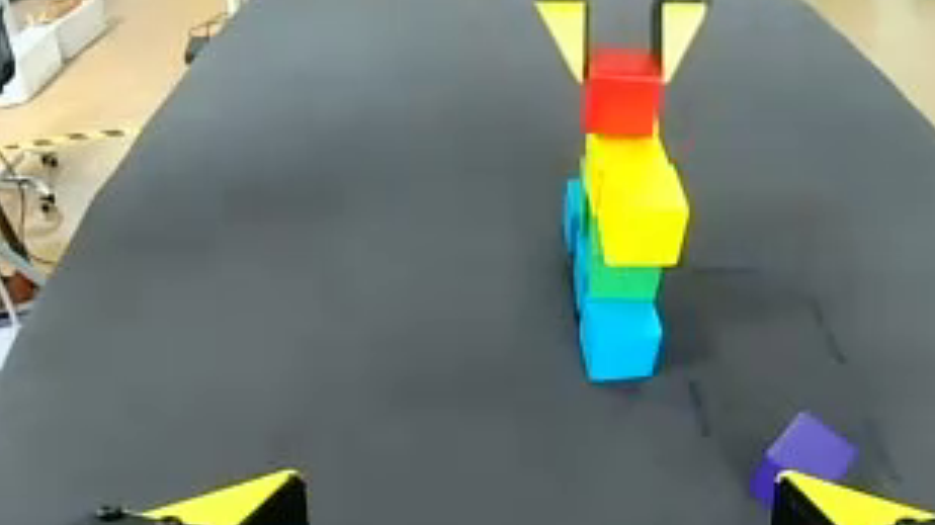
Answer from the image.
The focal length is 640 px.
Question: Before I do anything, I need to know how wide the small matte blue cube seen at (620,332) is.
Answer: 0.035 m

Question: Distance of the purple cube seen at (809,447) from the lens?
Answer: 0.232 m

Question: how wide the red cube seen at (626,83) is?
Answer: 0.032 m

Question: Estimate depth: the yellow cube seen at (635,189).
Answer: 0.252 m

